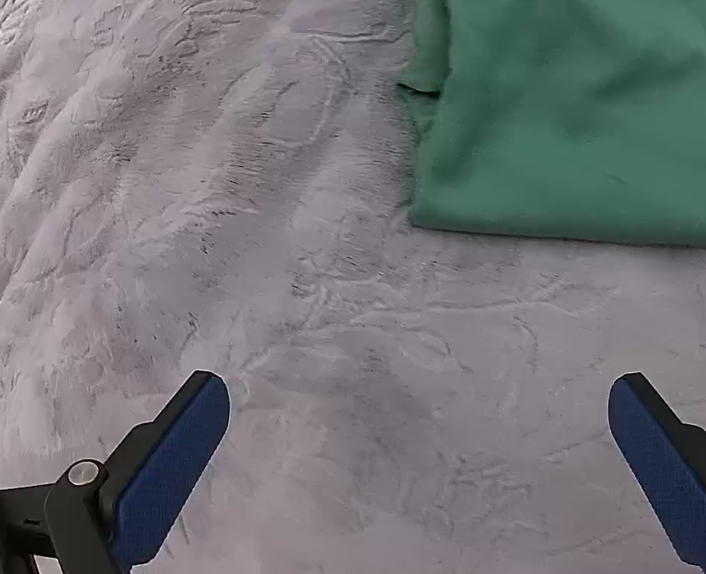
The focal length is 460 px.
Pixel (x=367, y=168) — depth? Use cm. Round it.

19 cm.

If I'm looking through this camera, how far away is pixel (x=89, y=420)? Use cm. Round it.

20 cm.

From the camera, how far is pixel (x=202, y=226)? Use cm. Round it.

20 cm.

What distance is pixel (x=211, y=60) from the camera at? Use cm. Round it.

20 cm.

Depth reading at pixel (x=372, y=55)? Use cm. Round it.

20 cm.

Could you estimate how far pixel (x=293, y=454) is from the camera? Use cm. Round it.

19 cm.

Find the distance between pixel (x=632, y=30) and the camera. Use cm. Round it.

17 cm.

